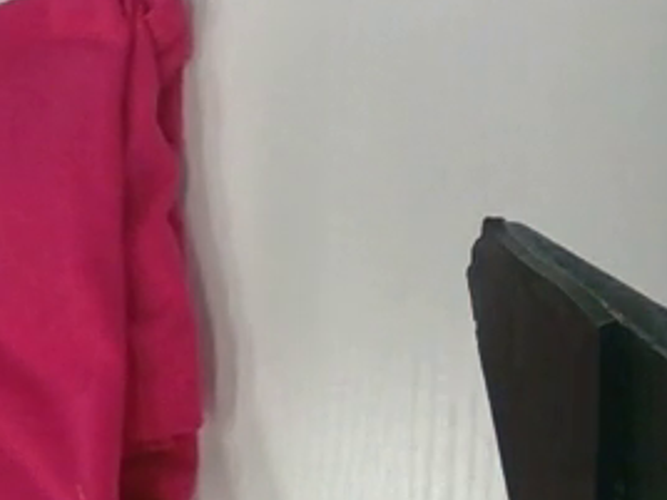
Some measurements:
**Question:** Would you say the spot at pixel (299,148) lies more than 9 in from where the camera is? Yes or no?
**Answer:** Yes.

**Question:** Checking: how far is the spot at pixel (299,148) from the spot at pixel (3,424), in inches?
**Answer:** 5.2 in or so.

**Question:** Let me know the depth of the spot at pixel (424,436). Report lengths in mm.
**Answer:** Depth: 325 mm.

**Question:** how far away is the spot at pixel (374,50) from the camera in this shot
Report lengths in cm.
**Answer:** About 34.5 cm.

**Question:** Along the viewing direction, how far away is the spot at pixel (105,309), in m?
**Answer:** 0.340 m, roughly.

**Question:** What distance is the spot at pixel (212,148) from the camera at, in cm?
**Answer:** Roughly 36.6 cm from the viewpoint.

